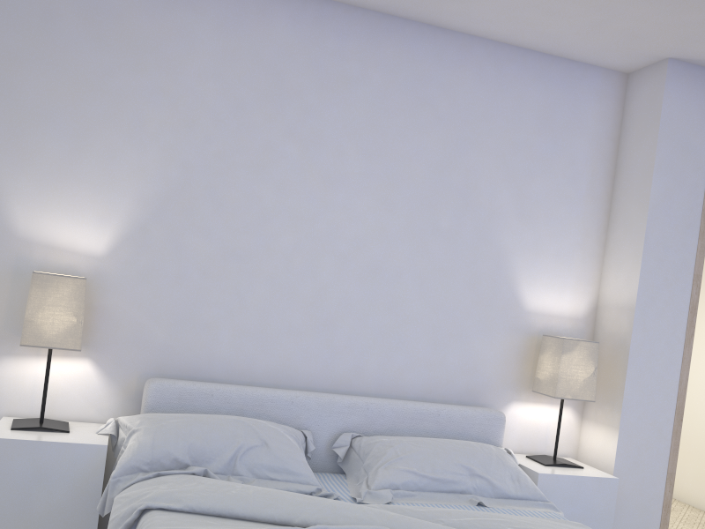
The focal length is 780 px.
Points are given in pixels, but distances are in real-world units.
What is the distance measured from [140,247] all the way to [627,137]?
2326 millimetres

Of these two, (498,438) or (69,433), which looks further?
(498,438)

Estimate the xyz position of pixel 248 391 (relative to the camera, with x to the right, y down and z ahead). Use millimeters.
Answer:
(-423, 517, 3174)

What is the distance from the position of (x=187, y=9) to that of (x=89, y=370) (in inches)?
60.1

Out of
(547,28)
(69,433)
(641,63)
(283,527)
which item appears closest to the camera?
(283,527)

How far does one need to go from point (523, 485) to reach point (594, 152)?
1.67 meters

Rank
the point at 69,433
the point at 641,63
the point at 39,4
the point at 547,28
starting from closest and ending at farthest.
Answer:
the point at 69,433 < the point at 39,4 < the point at 547,28 < the point at 641,63

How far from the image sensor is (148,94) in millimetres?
3236

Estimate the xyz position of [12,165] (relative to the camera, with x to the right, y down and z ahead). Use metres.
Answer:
(-1.32, -0.38, 3.09)

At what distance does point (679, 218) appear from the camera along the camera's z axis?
3.58m

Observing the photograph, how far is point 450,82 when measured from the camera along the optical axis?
360 centimetres

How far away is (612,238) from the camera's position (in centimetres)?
378

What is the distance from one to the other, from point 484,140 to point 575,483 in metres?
1.59

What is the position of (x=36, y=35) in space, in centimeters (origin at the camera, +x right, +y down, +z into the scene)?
(-123, -89, 313)

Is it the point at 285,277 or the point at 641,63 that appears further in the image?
the point at 641,63

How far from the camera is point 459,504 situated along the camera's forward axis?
9.63 ft

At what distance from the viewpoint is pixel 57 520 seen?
2728 millimetres

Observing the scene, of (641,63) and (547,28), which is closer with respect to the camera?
(547,28)

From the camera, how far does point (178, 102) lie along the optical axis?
10.7 feet

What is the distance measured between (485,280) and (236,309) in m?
1.16

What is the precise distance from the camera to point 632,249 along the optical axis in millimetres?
3607

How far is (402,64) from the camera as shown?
3.54m

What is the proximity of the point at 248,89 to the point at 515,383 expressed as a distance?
1.82 meters
